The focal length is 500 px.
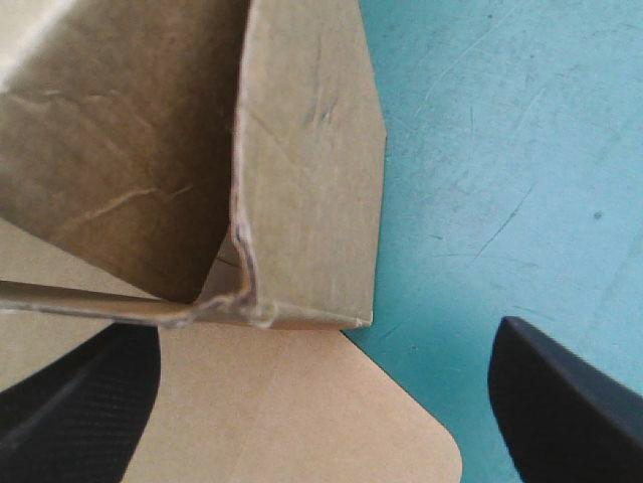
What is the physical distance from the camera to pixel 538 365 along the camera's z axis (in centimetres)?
9.9

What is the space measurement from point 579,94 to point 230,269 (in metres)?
0.20

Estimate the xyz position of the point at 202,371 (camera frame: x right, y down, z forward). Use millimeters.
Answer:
(-62, 80, 261)

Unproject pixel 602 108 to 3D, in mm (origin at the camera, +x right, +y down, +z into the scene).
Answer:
(138, -54, 245)

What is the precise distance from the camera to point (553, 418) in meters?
0.09

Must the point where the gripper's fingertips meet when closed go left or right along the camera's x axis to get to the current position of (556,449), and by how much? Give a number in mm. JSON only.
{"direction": "right", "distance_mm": 42}

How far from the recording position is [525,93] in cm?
25.4

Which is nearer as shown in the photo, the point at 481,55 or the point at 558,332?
the point at 558,332

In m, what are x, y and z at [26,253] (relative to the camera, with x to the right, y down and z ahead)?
(-0.173, 0.021, 0.295)

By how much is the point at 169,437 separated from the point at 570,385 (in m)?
0.23

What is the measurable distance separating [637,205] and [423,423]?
0.468 ft

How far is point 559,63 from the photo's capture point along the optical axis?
25.3 centimetres

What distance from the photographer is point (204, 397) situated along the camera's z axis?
259mm

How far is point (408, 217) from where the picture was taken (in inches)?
10.04

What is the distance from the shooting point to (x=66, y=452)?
8.2 cm

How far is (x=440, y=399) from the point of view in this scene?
23.7cm

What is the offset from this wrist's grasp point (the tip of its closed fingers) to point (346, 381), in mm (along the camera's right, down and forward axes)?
(12, 49, 124)

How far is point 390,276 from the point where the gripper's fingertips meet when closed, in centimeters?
13.4

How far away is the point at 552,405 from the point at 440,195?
6.57 inches

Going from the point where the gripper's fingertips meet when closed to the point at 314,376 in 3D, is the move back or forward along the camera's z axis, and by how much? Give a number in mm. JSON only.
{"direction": "forward", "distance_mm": 127}

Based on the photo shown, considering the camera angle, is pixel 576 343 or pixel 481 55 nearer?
pixel 576 343

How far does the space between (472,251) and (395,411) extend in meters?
0.09

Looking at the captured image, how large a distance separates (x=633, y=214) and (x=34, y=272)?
0.32 m

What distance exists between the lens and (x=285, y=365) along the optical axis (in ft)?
0.83
